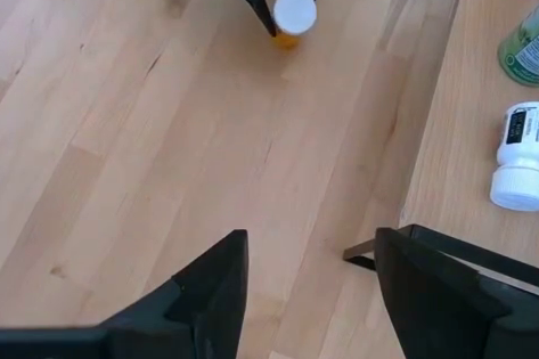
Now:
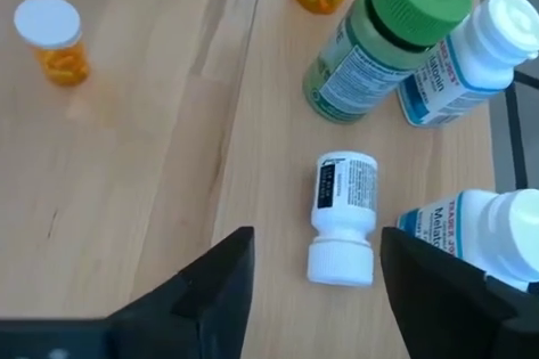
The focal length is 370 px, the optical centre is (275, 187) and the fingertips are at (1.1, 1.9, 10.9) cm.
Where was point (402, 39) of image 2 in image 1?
out of view
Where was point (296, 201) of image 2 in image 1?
[484, 141]
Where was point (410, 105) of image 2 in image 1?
out of view
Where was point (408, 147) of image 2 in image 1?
out of view
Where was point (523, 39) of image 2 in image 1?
out of view
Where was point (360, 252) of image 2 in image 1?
out of view
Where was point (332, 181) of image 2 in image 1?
[522, 124]
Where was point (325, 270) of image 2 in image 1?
[507, 189]
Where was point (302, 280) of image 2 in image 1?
[484, 200]
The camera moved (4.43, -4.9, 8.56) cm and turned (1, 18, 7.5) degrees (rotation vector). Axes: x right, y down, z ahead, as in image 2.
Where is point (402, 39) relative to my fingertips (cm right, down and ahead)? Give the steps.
Match in image 1: out of view, so can't triangulate
Depth ≈ 17.2 cm
Right of the camera = (x - centre x) × depth / focal length = (402 - 275) × 17.2 / 370 = 5.9 cm
Down from the camera = (y - centre y) × depth / focal length = (39 - 187) × 17.2 / 370 = -6.9 cm
Offset = (right, down, depth) - fingertips = (5.9, -6.9, 17.2) - (1.1, 1.9, 10.9) = (4.8, -8.8, 6.3) cm
Would the fingertips close on that exact spot? no
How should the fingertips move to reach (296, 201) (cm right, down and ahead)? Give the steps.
Match in image 1: (484, 141)
Lens distortion: small
Without the rotation = (484, 141) rotated by (-1, -18, -7.5) degrees = (344, 135)
Parallax in y = 135 - 201 = -66 px
Pixels from centre = 135 - 187 = -52 px
Depth = (focal length × move down - pixels from centre × move ahead) / parallax = (370 × (-4.9) - (-52) × 8.56) / (-66) = (-1813 - (-445.12)) / (-66) = -1367.88 / (-66) = 20.7 cm
Right of the camera = (x - centre x) × depth / focal length = (296 - 275) × 20.7 / 370 = 1.2 cm
Down from the camera = (y - centre y) × depth / focal length = (201 - 187) × 20.7 / 370 = 0.8 cm
Offset = (right, down, depth) - fingertips = (1.2, 0.8, 20.7) - (1.1, 1.9, 10.9) = (0.1, -1.1, 9.8) cm
Would the fingertips close on that exact spot? no
